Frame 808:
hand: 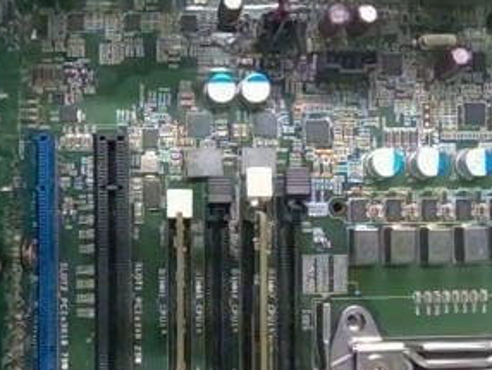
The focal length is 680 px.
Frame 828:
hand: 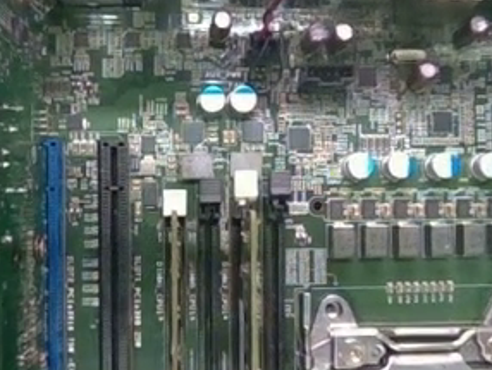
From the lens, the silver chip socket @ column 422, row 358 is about 21 cm away.
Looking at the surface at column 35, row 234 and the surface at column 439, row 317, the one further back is the surface at column 439, row 317.
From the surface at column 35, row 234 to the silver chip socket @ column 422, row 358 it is 12 cm.
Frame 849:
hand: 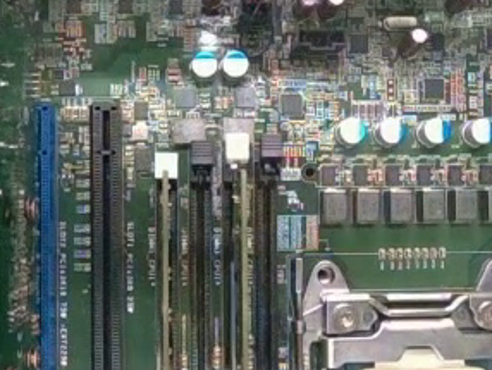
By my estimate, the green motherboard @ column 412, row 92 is 22 cm from the camera.
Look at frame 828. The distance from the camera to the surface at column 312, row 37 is 21 cm.
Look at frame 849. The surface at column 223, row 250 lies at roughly 21 cm from the camera.
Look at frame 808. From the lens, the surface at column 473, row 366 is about 19 cm away.
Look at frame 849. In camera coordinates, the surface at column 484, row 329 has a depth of 22 cm.
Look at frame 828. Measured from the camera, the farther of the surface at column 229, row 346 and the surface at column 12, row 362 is the surface at column 229, row 346.
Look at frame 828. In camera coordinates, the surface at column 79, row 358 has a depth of 21 cm.
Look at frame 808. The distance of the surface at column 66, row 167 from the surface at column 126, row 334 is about 5 cm.
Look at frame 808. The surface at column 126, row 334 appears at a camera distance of 19 cm.
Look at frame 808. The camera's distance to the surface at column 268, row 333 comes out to 19 cm.
